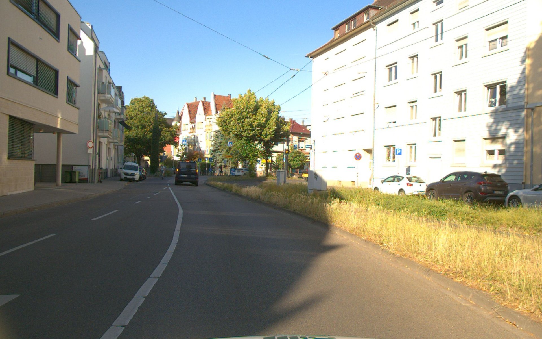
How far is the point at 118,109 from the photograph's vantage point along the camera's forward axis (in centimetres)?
4615

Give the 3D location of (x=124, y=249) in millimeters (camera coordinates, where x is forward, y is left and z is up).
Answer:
(8636, 2864, -1502)

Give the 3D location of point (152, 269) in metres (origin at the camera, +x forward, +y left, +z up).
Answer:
(6.97, 1.88, -1.49)

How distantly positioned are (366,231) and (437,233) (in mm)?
1402

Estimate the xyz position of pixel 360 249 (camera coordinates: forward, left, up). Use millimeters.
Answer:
(8726, -1639, -1508)

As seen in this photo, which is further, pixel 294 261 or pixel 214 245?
pixel 214 245

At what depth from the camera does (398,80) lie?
34549 millimetres

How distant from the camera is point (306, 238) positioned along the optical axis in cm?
1007

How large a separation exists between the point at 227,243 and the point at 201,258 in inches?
66.8

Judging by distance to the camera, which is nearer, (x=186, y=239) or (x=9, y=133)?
(x=186, y=239)

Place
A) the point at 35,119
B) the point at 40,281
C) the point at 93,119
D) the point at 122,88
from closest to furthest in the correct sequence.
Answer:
the point at 40,281 < the point at 35,119 < the point at 93,119 < the point at 122,88

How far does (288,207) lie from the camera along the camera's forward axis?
16325mm

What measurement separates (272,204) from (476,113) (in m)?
15.6

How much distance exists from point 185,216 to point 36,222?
4.32 metres

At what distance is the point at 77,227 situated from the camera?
11994mm

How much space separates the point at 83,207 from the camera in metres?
18.3

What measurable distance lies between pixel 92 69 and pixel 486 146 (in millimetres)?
28813

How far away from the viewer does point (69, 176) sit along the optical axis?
35.3 meters

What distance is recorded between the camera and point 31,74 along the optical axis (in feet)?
72.4

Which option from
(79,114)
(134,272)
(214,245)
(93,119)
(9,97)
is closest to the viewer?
(134,272)

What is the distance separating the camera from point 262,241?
9586mm

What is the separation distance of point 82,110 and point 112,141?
10874mm

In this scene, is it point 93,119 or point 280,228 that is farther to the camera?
point 93,119
